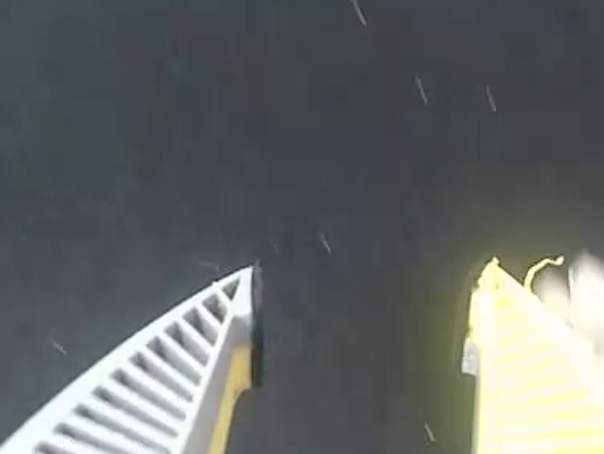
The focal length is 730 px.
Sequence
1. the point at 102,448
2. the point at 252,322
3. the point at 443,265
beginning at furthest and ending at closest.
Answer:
the point at 443,265, the point at 252,322, the point at 102,448

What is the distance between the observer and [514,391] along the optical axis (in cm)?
9.2

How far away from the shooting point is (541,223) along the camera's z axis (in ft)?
0.753

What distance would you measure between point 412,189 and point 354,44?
6.6cm

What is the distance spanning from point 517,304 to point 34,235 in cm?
18.5

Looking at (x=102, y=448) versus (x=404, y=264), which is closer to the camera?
(x=102, y=448)

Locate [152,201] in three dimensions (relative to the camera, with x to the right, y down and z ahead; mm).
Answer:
(-50, -9, 249)

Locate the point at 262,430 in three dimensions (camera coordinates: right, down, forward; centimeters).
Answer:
(-1.1, 5.7, 21.1)

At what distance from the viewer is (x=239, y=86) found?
0.267 m

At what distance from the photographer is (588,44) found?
0.847 ft

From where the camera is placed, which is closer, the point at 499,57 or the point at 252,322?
the point at 252,322

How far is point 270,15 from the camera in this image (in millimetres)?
282

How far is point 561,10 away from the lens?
0.873 feet

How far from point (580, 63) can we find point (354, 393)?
0.141 meters

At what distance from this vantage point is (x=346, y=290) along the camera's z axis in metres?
0.227

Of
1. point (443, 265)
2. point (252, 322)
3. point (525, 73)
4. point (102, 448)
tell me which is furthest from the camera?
point (525, 73)

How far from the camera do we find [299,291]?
0.228 m

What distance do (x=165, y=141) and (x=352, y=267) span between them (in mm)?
83

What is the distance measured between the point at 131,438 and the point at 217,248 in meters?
0.152

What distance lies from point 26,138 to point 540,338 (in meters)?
0.218

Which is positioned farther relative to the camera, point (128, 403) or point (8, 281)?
point (8, 281)

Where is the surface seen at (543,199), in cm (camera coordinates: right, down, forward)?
(7.7, -0.9, 23.3)

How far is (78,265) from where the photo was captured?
0.790ft
